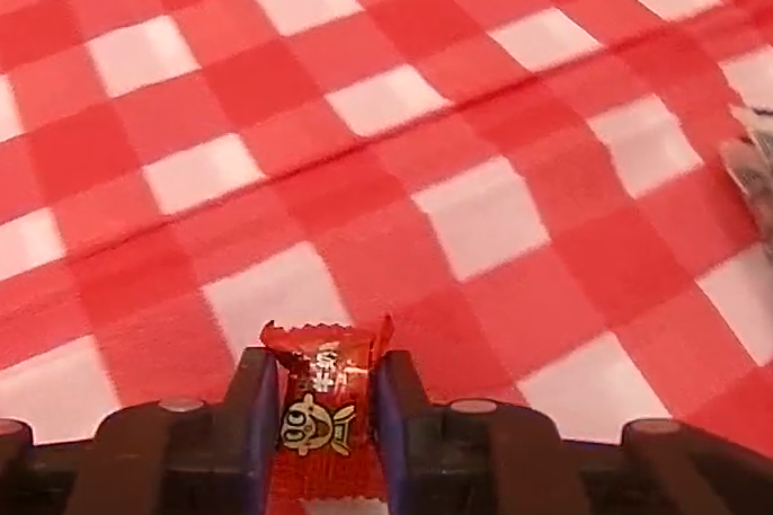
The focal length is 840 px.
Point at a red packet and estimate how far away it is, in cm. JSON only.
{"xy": [323, 438], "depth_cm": 13.5}
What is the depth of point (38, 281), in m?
0.20
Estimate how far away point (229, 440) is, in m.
0.10
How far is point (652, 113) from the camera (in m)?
0.23
